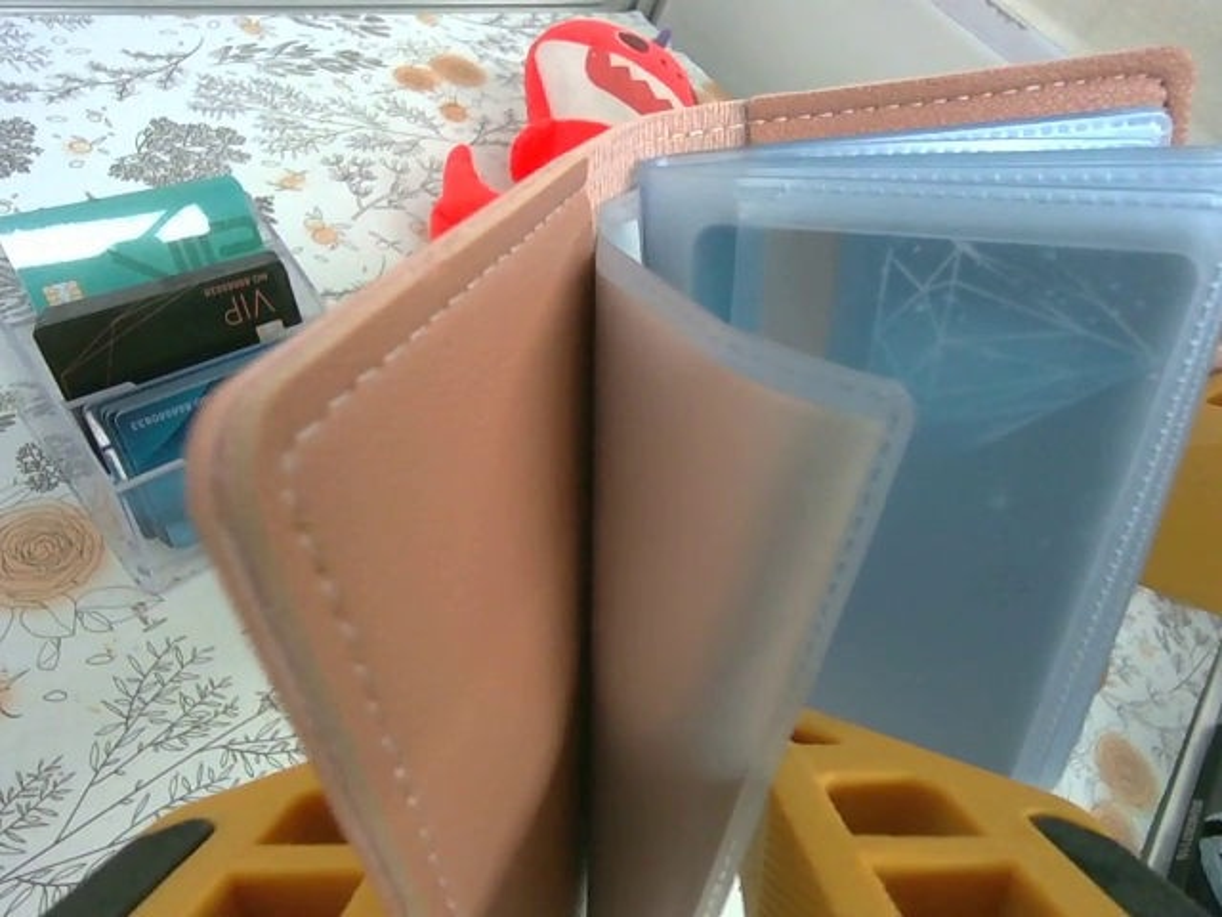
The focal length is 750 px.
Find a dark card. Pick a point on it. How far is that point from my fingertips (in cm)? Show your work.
Where the fingertips would meet: pixel (618, 738), depth ~ 9.3 cm
Dark card: pixel (146, 333), depth ~ 26.7 cm
Ahead = object depth - fingertip depth = 26.7 - 9.3 = 17.4 cm
Right of the fingertips ~ -16.6 cm
Down from the fingertips ~ -8.0 cm
Straight-line distance = sqrt(ahead**2 + right**2 + down**2) = sqrt(17.4**2 + (-16.6)**2 + (-8.0)**2) = 25.3 cm
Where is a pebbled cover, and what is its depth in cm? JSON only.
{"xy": [388, 476], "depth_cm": 4.8}
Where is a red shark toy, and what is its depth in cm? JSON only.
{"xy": [596, 75], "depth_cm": 43.7}
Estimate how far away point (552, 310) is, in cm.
7.2
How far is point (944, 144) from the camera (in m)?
0.098
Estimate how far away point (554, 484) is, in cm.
7.5
